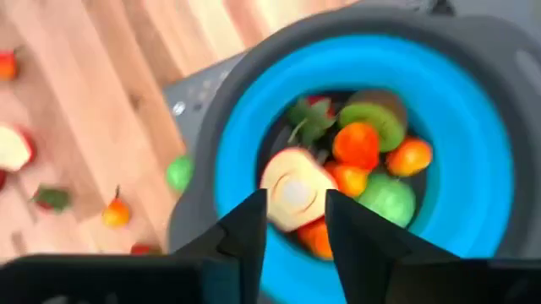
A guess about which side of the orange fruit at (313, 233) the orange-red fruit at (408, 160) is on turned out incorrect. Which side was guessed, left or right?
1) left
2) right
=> 1
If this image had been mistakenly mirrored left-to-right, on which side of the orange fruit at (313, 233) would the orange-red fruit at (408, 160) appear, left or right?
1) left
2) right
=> 1
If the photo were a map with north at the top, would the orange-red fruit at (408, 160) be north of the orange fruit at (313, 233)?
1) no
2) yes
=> 2
